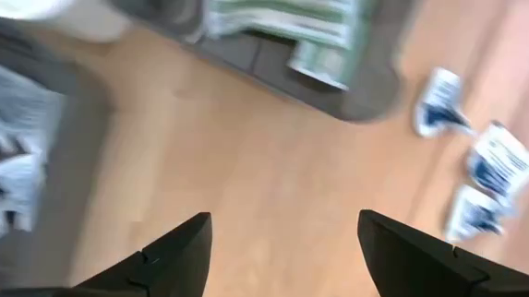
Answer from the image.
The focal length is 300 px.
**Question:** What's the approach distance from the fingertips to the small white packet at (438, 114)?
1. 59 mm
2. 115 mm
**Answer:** 2

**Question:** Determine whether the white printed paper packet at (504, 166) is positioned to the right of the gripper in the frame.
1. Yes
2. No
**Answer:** 1

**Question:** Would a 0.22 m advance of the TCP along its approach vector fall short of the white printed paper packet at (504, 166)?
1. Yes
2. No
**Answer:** 2

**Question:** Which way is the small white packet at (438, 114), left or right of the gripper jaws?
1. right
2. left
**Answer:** 1

